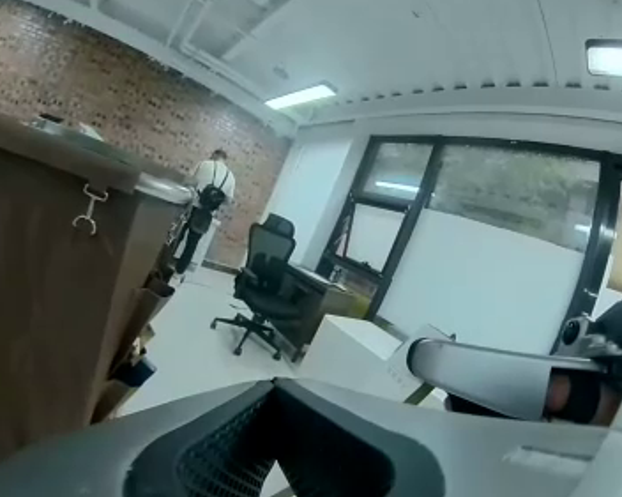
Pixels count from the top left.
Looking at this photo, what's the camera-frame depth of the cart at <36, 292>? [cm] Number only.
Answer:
24.7
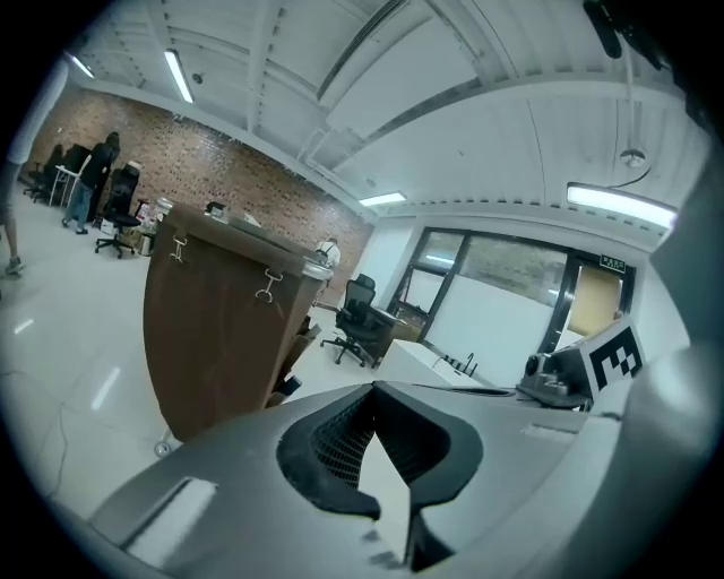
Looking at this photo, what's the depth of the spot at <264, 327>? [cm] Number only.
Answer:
29.5
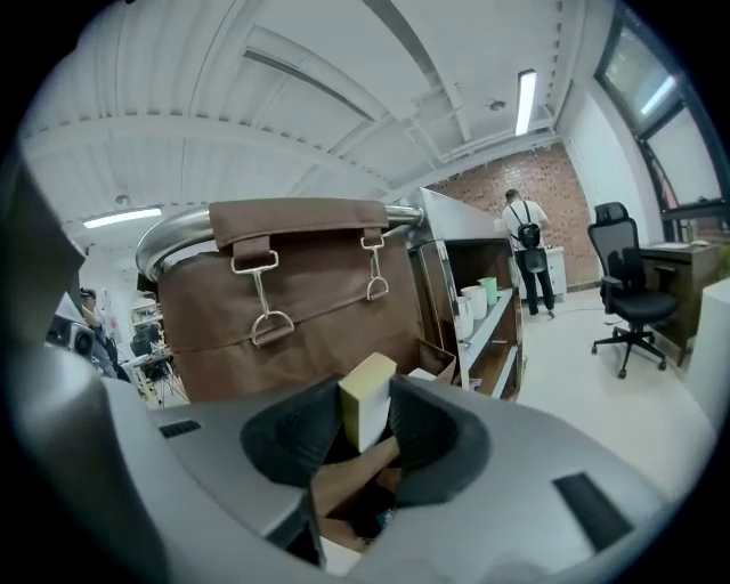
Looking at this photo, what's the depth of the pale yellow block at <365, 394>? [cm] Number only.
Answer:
9.6
